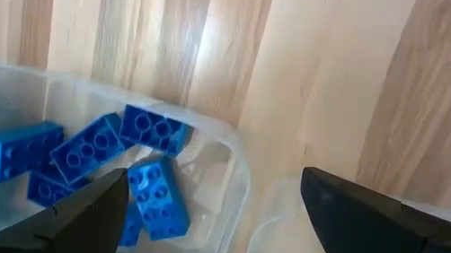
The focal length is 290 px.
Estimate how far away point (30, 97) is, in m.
0.258
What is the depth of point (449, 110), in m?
0.195
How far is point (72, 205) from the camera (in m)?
0.074
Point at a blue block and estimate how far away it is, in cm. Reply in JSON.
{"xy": [14, 148], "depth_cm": 21.5}
